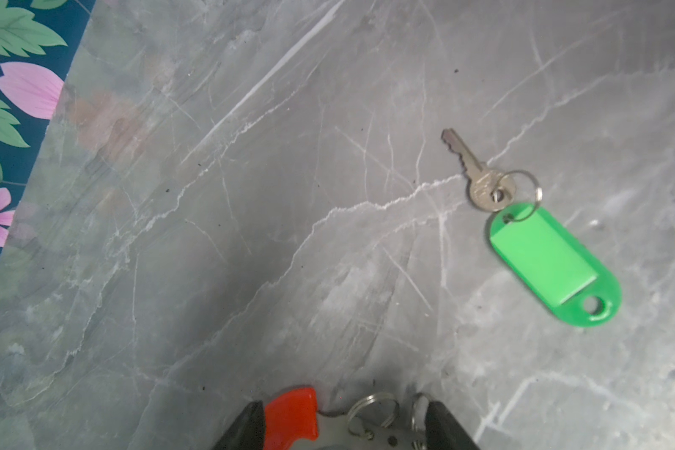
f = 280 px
Prompt: left or right: which way should the bright green tag at (546,259) move to be centred horizontally in the shot? Return JSON.
Response: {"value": "left"}

Prompt: Does the claw lie to the left of the key at (491,188) here? Return JSON.
Response: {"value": true}

Prompt: Toward the bright green tag at (546,259) in the image: is the key at (491,188) moved up or down? Return JSON.
Response: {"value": "down"}

Prompt: Assess: does a 2 cm forward motion of the gripper take the fingertips past the key at (491,188)? Return JSON.
Response: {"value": false}

